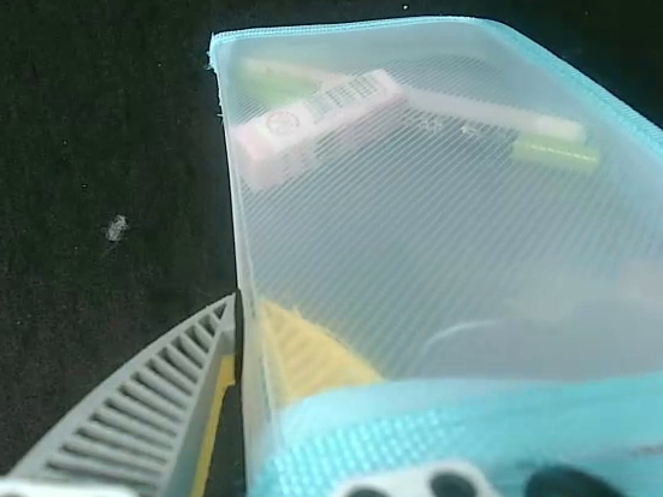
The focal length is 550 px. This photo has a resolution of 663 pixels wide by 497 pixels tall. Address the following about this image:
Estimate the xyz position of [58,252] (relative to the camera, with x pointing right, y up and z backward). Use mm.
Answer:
(-121, -2, -237)

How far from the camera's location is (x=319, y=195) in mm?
186

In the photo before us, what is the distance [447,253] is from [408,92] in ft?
0.201

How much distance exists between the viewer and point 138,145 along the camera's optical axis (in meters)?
0.232

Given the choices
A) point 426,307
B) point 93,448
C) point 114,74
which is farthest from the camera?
point 114,74

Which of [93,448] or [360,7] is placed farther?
[360,7]

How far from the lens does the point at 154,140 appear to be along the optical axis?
23.3 cm

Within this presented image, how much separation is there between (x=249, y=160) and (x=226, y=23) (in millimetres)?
79

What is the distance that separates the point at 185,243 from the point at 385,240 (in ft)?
0.342

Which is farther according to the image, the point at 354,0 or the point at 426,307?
the point at 354,0

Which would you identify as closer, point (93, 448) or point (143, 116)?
point (93, 448)

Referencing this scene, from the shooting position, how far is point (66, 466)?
69 mm

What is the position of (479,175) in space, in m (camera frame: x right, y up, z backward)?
(0.051, 0.025, -0.192)

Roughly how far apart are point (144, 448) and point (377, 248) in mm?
113

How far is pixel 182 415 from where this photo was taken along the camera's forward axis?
8.4cm

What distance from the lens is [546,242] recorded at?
18.2cm

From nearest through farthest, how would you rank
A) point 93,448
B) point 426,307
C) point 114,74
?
point 93,448 → point 426,307 → point 114,74

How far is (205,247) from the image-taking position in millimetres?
243

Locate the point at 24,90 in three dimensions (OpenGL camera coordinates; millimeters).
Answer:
(-130, 67, -224)

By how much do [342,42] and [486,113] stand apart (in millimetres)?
57

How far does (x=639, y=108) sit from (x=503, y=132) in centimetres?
9.8

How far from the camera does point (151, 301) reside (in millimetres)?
246

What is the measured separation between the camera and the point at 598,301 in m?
0.175
